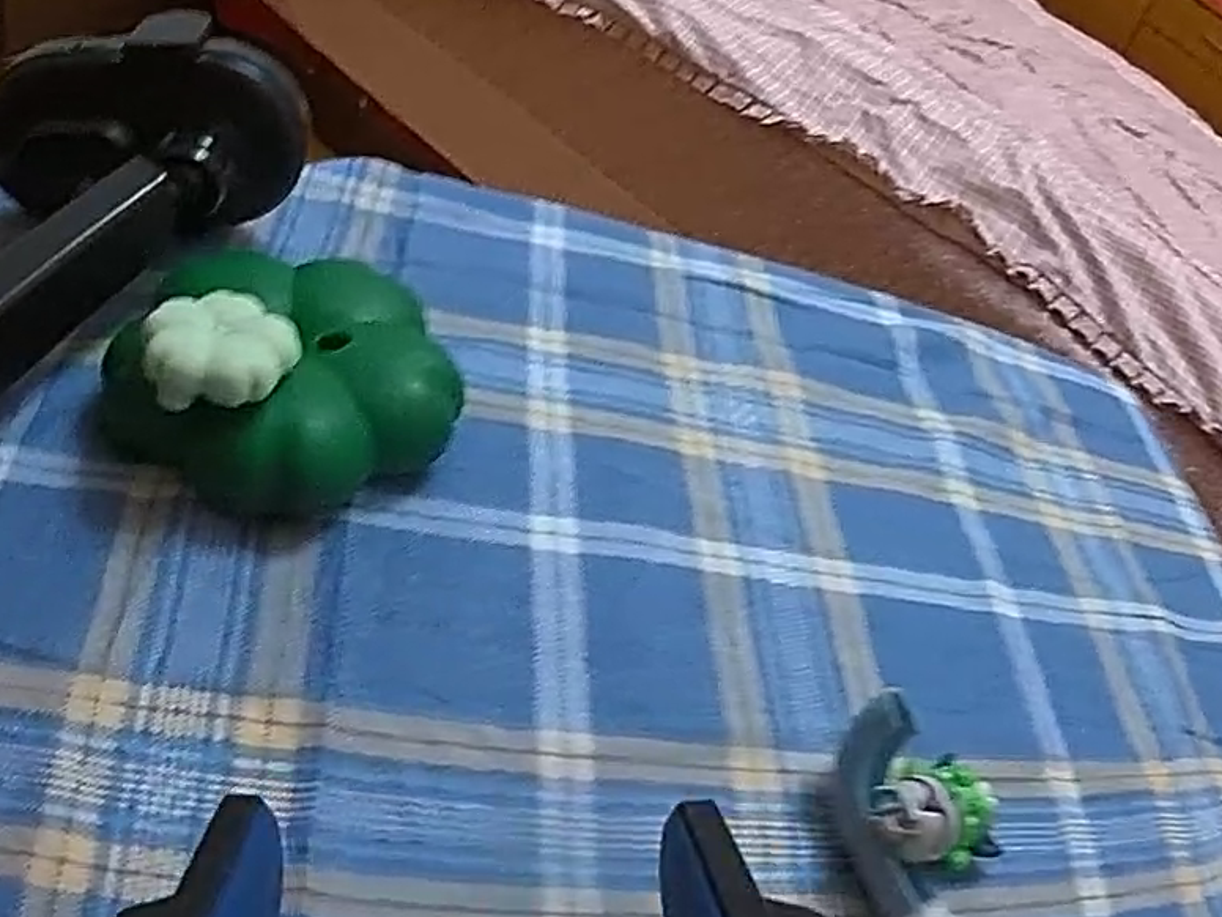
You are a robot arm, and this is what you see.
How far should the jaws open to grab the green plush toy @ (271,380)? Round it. 9 centimeters
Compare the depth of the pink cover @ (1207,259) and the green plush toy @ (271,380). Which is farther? The pink cover
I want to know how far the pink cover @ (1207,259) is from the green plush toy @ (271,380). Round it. 106 centimeters
